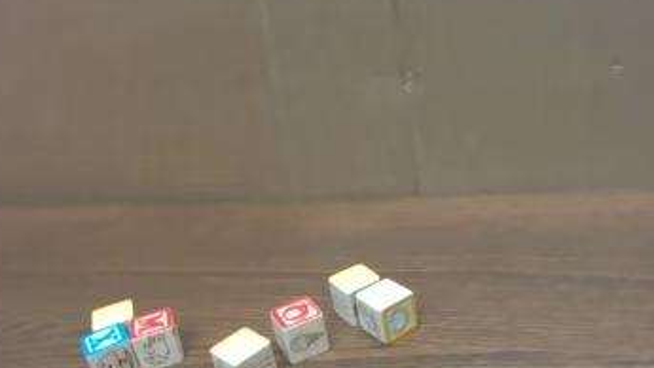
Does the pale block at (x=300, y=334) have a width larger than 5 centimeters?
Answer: nope
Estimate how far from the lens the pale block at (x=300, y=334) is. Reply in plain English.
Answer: About 41.8 centimeters.
